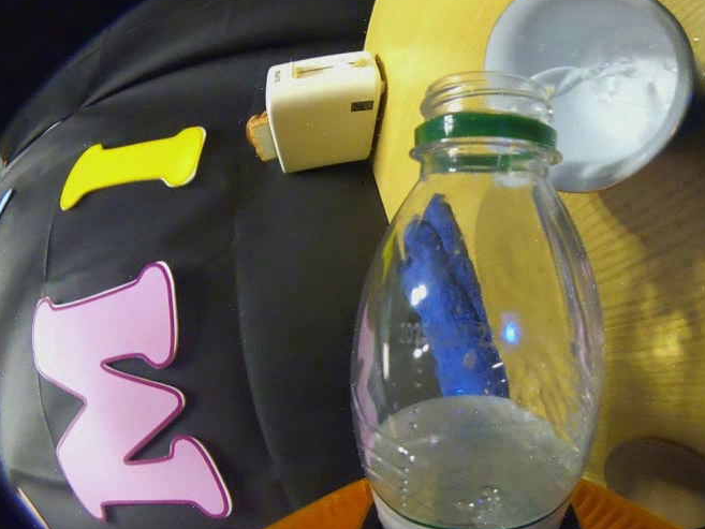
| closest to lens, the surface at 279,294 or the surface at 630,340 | the surface at 630,340 |
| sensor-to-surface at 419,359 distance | 7.0 cm |
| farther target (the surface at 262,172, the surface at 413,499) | the surface at 262,172 |
